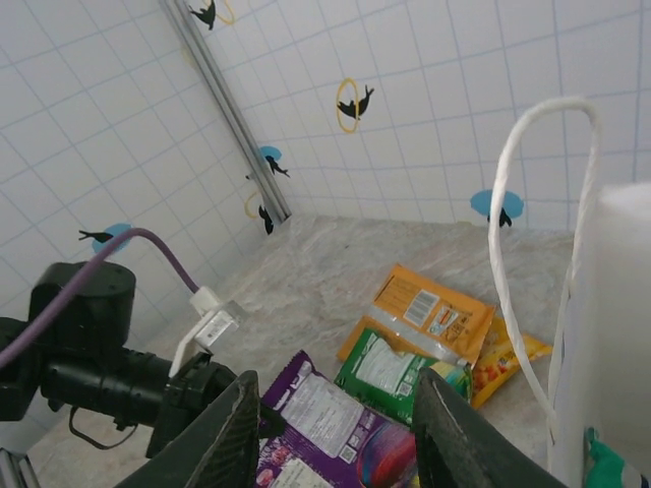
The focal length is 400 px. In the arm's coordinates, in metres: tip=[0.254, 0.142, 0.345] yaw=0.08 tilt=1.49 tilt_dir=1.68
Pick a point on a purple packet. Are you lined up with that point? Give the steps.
Purple packet: pixel (336, 442)
Spot straight below the gripper: below the picture
Error right in the picture ≈ -0.091 m
Error up in the picture ≈ 0.146 m
Picture right, in the arm's axes = (cos(yaw), sin(yaw)) = (cos(0.08), sin(0.08)) = (0.997, 0.080)
Picture up, in the arm's axes = (-sin(yaw), cos(yaw)) = (-0.080, 0.997)
Move = error right × picture right + error up × picture up = -0.091 × (0.997, 0.080) + 0.146 × (-0.080, 0.997) = (-0.102, 0.138) m
Goal = tip + move = (0.254, 0.142) + (-0.102, 0.138) = (0.152, 0.280) m
Distance to move = √((-0.102)² + 0.138²) = 0.172 m
Lined up (within 0.02 m)? 0.172 ≥ 0.02, so no
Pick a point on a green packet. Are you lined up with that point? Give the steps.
Green packet: pixel (378, 375)
Spot straight below the gripper: below the picture
Error right in the picture ≈ -0.052 m
Error up in the picture ≈ 0.236 m
Picture right, in the arm's axes = (cos(yaw), sin(yaw)) = (cos(0.08), sin(0.08)) = (0.997, 0.080)
Picture up, in the arm's axes = (-sin(yaw), cos(yaw)) = (-0.080, 0.997)
Move = error right × picture right + error up × picture up = -0.052 × (0.997, 0.080) + 0.236 × (-0.080, 0.997) = (-0.071, 0.231) m
Goal = tip + move = (0.254, 0.142) + (-0.071, 0.231) = (0.183, 0.373) m
Distance to move = √((-0.071)² + 0.231²) = 0.242 m
Lined up (within 0.02 m)? 0.242 ≥ 0.02, so no
